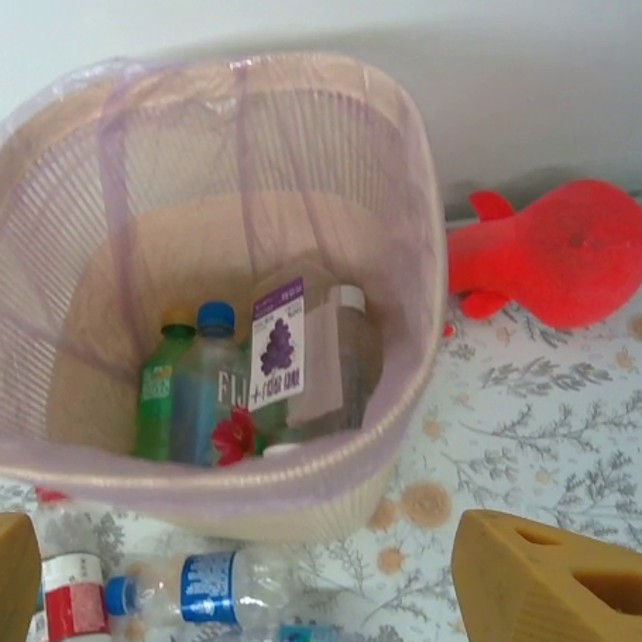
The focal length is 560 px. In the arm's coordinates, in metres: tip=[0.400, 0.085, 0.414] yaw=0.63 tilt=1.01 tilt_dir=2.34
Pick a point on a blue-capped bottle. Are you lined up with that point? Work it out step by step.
Blue-capped bottle: at (210, 426)
Going straight down, the gripper lands at: (359, 636)
Error right in the picture ~ -0.081 m
Error up in the picture ~ 0.125 m
Picture right, in the arm's axes = (cos(yaw), sin(yaw)) = (cos(0.63), sin(0.63)) = (0.808, 0.589)
Picture up, in the arm's axes = (-sin(yaw), cos(yaw)) = (-0.589, 0.808)
Move = error right * picture right + error up * picture up = -0.081 * (0.808, 0.589) + 0.125 * (-0.589, 0.808) = (-0.139, 0.053) m
Goal = tip + move = (0.400, 0.085) + (-0.139, 0.053) = (0.261, 0.138) m
Distance to move = sqrt((-0.139)**2 + 0.053**2) = 0.149 m
Lined up (within 0.02 m)? 0.149 >= 0.02, so no
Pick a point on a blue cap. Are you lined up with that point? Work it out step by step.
Blue cap: at (215, 313)
Going straight down, the gripper lands at: (359, 636)
Error right in the picture ~ -0.082 m
Error up in the picture ~ 0.223 m
Picture right, in the arm's axes = (cos(yaw), sin(yaw)) = (cos(0.63), sin(0.63)) = (0.808, 0.589)
Picture up, in the arm's axes = (-sin(yaw), cos(yaw)) = (-0.589, 0.808)
Move = error right * picture right + error up * picture up = -0.082 * (0.808, 0.589) + 0.223 * (-0.589, 0.808) = (-0.198, 0.132) m
Goal = tip + move = (0.400, 0.085) + (-0.198, 0.132) = (0.202, 0.217) m
Distance to move = sqrt((-0.198)**2 + 0.132**2) = 0.238 m
Lined up (within 0.02 m)? 0.238 >= 0.02, so no
